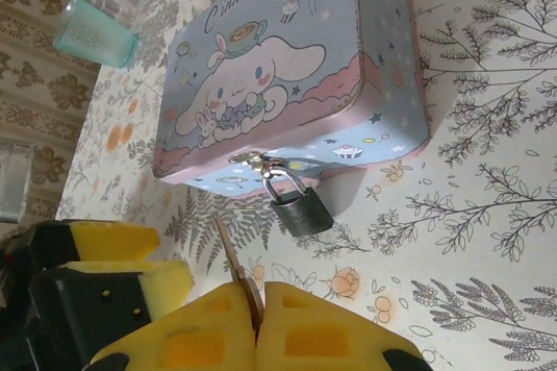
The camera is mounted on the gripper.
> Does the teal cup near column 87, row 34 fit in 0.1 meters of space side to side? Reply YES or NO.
YES
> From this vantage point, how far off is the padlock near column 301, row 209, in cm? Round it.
23 centimeters or so.
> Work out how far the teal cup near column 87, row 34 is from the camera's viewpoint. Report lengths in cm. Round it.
55 centimeters, roughly.
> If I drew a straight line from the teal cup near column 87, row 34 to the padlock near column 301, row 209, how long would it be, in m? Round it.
Roughly 0.45 meters.
